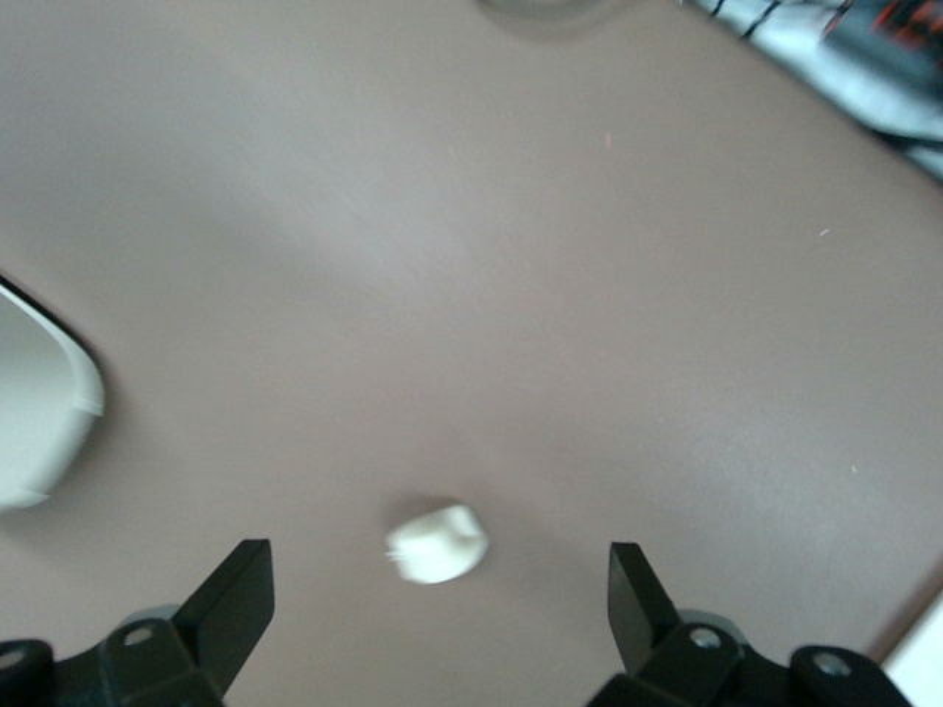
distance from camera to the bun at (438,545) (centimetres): 39
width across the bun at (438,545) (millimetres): 65
